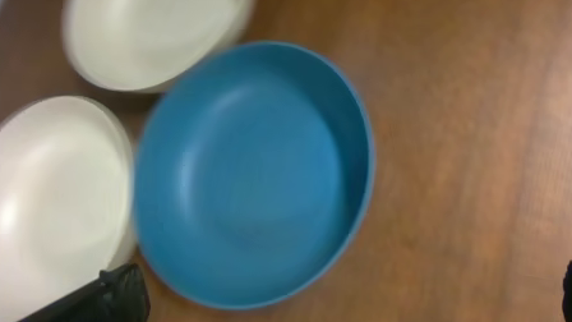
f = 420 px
The estimated width of the blue bowl is 7.5 in.
